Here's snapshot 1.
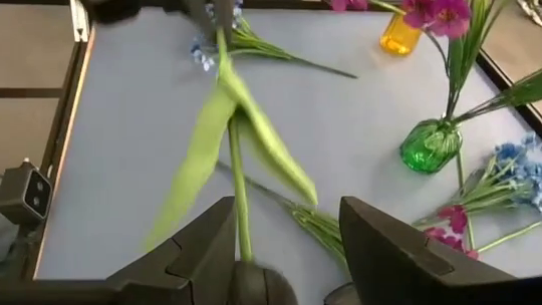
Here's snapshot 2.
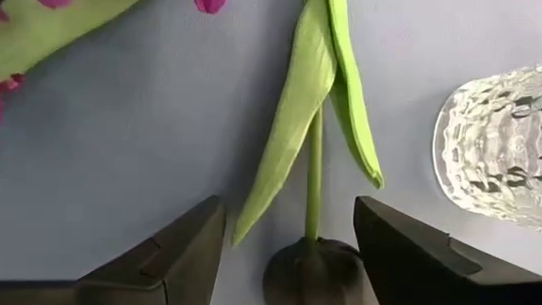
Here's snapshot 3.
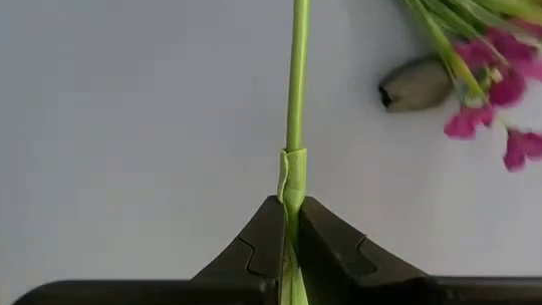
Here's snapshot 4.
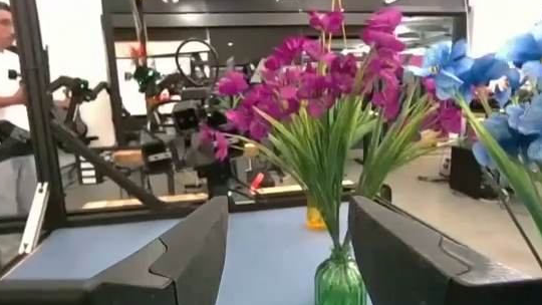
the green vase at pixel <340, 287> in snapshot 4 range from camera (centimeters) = 37
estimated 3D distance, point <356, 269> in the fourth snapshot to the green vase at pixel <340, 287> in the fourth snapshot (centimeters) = 3
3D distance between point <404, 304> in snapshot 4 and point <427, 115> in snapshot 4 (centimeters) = 28
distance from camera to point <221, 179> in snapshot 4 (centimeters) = 76
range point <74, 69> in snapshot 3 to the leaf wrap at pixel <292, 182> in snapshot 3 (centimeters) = 19
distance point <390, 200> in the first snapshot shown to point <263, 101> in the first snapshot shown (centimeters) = 23
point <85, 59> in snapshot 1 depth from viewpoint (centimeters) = 51
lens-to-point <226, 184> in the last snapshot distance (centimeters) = 76
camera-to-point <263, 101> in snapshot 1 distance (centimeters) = 50
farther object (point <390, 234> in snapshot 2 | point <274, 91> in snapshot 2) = point <274, 91> in snapshot 2
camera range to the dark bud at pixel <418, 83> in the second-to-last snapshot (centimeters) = 20
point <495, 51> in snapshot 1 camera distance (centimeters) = 229
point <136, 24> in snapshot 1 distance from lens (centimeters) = 59
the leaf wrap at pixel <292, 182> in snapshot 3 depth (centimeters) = 10
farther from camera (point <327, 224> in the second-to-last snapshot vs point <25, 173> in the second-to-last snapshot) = point <25, 173> in the second-to-last snapshot
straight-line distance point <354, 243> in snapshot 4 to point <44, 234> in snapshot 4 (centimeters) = 75
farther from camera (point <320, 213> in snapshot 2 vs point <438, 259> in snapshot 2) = point <320, 213> in snapshot 2
